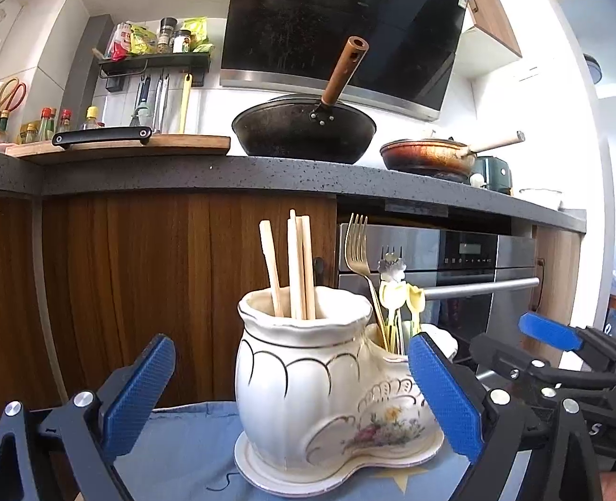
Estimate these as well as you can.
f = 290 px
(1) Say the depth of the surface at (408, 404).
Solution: 6.8 in.
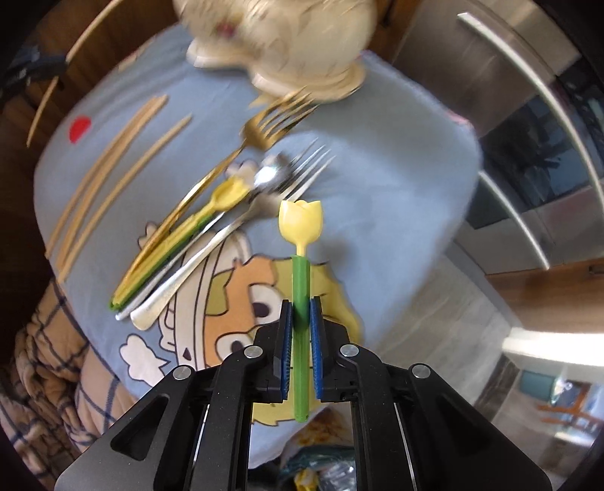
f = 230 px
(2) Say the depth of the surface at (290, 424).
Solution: 5.2 in.
